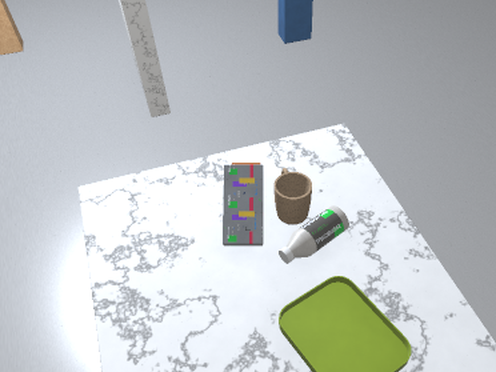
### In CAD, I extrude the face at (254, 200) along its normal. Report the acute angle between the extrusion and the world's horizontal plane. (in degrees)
60°

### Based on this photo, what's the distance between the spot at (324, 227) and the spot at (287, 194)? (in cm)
13.6 centimeters

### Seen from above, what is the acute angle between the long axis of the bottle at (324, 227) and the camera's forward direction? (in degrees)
55°

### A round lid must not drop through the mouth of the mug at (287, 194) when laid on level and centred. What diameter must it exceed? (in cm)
6.7 centimeters

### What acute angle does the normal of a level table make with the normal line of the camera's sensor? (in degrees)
44°

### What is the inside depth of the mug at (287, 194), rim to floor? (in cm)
8.2 centimeters

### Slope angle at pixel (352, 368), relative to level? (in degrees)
0°

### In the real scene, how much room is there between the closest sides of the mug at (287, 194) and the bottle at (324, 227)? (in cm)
2.5 centimeters

